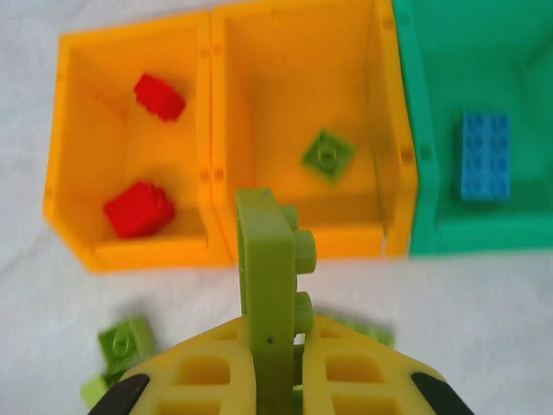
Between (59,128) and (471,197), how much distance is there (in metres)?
0.296

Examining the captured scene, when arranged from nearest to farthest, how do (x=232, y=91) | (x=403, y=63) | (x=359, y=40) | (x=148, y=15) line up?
(x=403, y=63) < (x=232, y=91) < (x=359, y=40) < (x=148, y=15)

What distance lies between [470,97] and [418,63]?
0.097 metres

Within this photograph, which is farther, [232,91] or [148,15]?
[148,15]

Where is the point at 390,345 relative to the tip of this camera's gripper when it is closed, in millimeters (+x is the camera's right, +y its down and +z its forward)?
(83, 63, 149)

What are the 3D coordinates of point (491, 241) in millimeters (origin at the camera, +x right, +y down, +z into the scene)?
(140, 21, 215)

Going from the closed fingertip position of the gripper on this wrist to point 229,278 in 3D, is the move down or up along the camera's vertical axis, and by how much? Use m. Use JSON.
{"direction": "down", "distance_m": 0.022}

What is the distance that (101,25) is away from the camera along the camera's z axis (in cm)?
34.9

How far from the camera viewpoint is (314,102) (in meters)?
0.288

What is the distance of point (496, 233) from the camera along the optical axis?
21.1cm

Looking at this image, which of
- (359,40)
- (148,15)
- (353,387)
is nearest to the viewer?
(353,387)

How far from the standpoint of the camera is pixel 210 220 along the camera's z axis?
218 millimetres

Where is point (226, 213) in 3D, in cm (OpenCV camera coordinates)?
(-2.8, 0.3, 21.2)

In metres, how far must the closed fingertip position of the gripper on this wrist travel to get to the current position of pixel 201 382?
0.030

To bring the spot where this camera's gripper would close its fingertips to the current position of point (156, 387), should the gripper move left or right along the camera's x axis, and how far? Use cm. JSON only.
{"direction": "left", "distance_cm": 2.2}

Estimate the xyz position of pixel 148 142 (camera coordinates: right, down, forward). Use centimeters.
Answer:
(-11.4, -6.1, 31.0)

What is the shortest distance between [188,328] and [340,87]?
237mm

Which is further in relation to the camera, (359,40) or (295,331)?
(359,40)

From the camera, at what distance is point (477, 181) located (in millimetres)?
235

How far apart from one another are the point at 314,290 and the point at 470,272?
0.377 feet

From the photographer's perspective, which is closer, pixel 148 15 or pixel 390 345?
pixel 390 345

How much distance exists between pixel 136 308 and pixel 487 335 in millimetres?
273

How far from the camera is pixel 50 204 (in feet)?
0.757

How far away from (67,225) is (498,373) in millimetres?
319

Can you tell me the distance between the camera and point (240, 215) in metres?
0.072

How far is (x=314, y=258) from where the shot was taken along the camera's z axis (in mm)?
70

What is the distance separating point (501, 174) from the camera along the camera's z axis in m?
0.234
